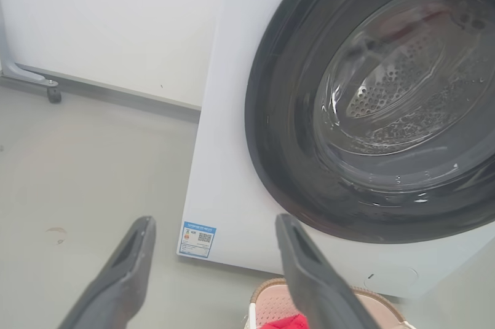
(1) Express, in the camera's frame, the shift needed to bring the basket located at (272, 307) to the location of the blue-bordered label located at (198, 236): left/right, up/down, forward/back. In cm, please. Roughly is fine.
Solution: left 15, then up 13, then forward 6
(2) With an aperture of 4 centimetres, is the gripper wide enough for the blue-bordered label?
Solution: No.
